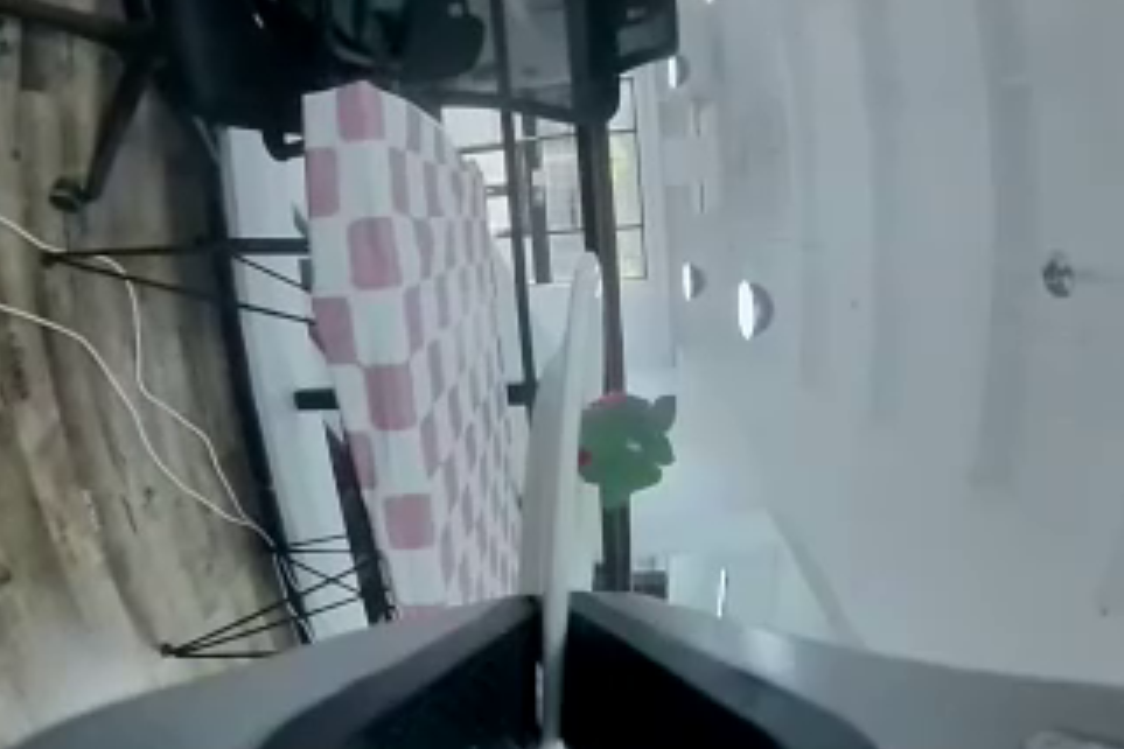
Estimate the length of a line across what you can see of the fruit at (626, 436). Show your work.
Actual span ≈ 3.6 cm
Endpoints: (626, 393), (626, 498)
Apparent span = 498 - 393 = 105 px
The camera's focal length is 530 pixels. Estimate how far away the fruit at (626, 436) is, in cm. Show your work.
Distance from the camera = focal length × actual span / apparent span = 530 × 3.6 / 105 = 18.2 cm
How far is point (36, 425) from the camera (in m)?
0.82
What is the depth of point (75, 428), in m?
0.91
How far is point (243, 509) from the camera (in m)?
1.40
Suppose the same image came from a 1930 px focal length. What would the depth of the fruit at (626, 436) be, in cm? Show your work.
Distance from the camera = focal length × actual span / apparent span = 1930 × 3.6 / 105 = 66.2 cm
